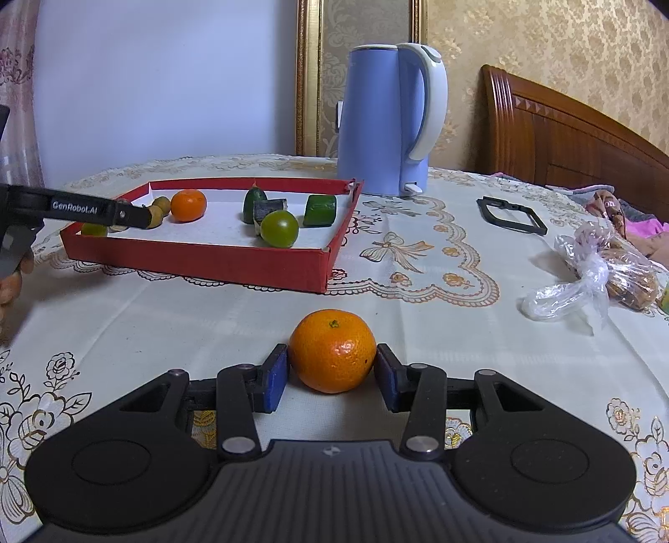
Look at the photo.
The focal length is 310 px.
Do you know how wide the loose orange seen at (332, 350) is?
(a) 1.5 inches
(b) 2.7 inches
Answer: a
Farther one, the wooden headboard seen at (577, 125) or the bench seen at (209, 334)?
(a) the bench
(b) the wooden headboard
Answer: b
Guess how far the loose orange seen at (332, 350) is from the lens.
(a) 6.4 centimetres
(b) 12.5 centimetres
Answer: b
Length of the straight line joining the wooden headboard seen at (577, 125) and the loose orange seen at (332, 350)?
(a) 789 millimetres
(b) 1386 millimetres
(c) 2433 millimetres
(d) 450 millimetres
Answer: b
